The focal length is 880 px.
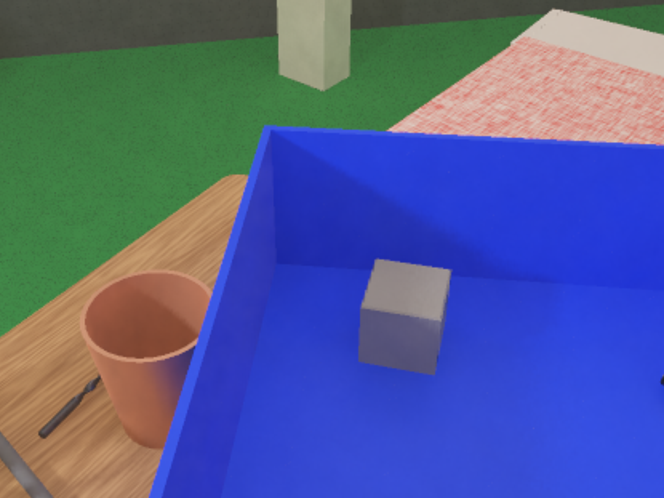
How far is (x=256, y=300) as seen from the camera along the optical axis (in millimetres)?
587

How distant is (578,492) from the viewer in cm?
51.0

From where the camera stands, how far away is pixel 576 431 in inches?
21.48

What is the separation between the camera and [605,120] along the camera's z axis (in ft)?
2.78

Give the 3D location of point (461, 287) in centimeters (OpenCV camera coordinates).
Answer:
(9.5, 2.8, 65.1)

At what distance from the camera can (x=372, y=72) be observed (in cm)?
249.4

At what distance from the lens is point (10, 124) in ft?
7.44

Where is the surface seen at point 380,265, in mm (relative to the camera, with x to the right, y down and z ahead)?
(32, 11, 590)

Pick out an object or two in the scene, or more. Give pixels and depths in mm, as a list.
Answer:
- cup (144, 330): 546 mm
- pen (31, 484): 497 mm

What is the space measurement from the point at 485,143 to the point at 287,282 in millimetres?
176

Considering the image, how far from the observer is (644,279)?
25.44 inches

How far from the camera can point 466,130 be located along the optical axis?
2.738ft
